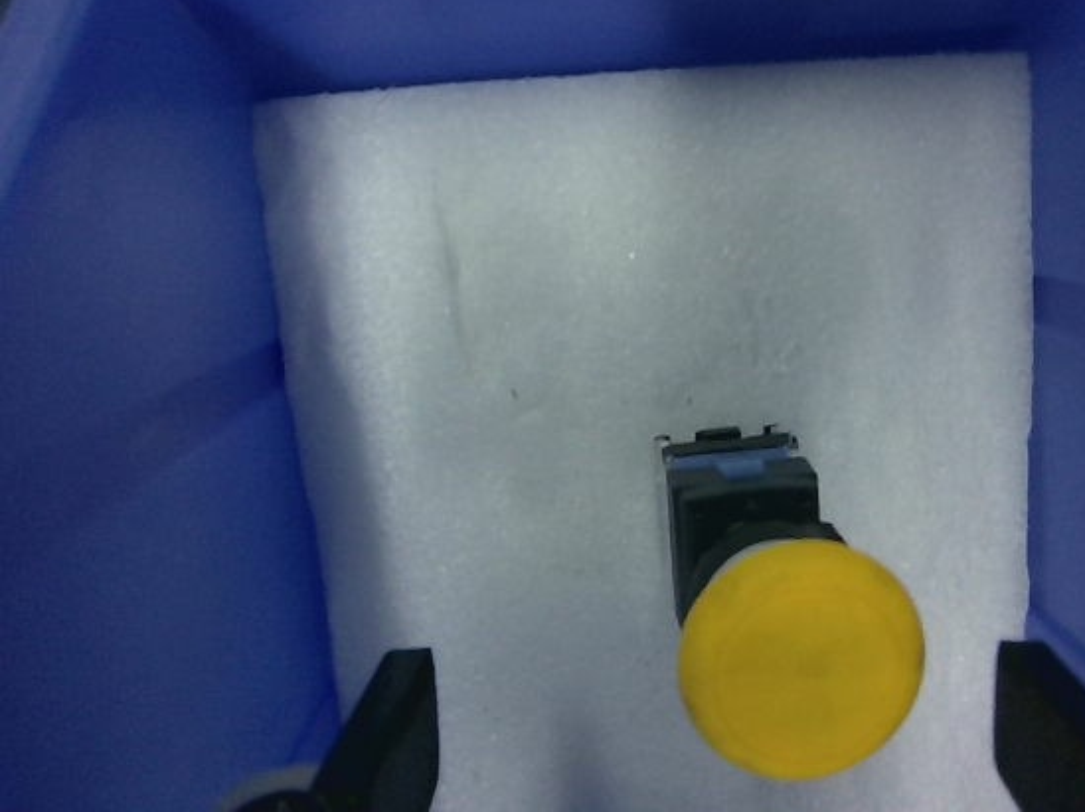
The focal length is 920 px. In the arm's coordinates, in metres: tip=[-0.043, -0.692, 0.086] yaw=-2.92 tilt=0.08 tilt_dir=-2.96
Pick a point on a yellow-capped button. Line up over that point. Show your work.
Yellow-capped button: at (801, 660)
Spot straight below the gripper: (708, 669)
Gap right in the image: about 0.011 m
Gap up in the image: about 0.012 m
Image right, in the arm's axes = (cos(yaw), sin(yaw)) = (cos(-2.92), sin(-2.92)) = (-0.976, -0.220)
Image up, in the arm's axes = (-sin(yaw), cos(yaw)) = (0.220, -0.976)
Move = gap right * image right + gap up * image up = 0.011 * (-0.976, -0.220) + 0.012 * (0.220, -0.976) = (-0.008, -0.014) m
Goal = tip + move = (-0.043, -0.692) + (-0.008, -0.014) = (-0.051, -0.706) m
Length of the move = sqrt((-0.008)^2 + (-0.014)^2) = 0.016 m
Lined up before moving (within 0.02 m)? 0.016 < 0.02, so yes
